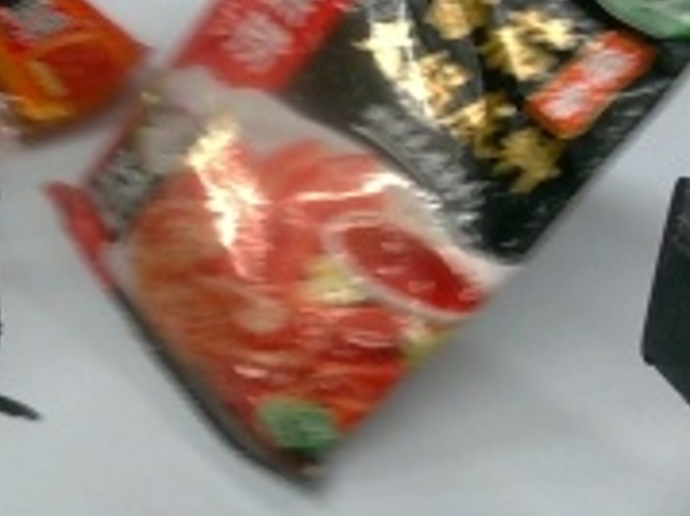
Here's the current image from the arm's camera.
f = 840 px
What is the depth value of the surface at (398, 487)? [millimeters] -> About 274 millimeters.
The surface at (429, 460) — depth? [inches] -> About 11.1 inches.
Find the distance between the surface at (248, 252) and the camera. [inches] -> About 11.1 inches.
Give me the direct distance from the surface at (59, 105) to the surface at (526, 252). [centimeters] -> About 27.7 centimeters.
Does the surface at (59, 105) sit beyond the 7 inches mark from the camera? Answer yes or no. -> Yes.
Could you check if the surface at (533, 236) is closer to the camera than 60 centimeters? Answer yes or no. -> Yes.
